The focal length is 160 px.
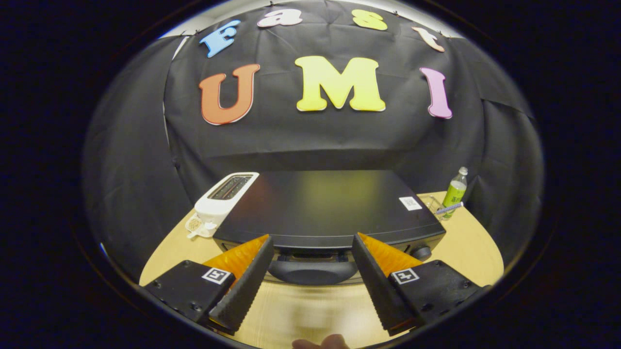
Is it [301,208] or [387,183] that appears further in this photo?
[387,183]

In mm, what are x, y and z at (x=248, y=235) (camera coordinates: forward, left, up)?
(170, 84, -84)

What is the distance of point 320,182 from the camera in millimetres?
297

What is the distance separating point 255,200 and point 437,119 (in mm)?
816

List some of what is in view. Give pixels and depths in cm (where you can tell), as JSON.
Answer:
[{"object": "white toaster", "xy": [224, 196], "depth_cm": 30.7}, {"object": "green bottle", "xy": [455, 191]}, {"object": "toaster oven", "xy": [330, 206], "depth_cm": 22.6}]

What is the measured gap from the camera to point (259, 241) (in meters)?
0.128

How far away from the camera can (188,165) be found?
0.575m

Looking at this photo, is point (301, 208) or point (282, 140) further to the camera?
point (282, 140)

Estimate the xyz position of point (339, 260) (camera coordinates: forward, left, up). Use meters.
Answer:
(0.156, -0.028, -0.112)

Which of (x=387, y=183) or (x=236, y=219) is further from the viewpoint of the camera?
(x=387, y=183)

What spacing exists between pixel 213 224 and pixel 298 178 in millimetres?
216

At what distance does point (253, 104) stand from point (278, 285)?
2.168 feet

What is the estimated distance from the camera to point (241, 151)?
574 mm

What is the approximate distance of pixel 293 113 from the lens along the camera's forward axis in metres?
0.538

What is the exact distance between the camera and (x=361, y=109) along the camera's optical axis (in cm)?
53.1

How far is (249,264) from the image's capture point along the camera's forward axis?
86 millimetres

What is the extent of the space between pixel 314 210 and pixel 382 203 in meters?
0.105

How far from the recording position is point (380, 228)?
175 mm
